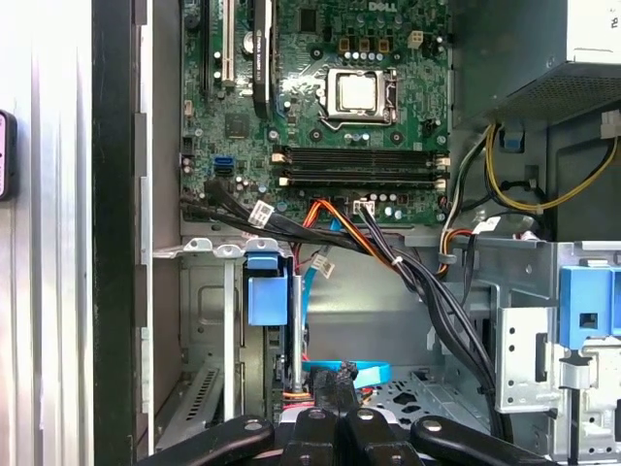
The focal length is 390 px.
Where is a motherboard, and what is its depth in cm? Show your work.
Position in the image: (315, 99)
Endpoints: (183, 113), (446, 113)
Size in pixels = 446 − 183 = 263 px
True size ≈ 24.3 cm
Distance = focal length × true size / size in pixels = 390 × 24.3 / 263 = 36.0 cm
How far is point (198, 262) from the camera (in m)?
0.359
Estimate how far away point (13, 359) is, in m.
0.350
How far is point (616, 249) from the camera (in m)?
0.219
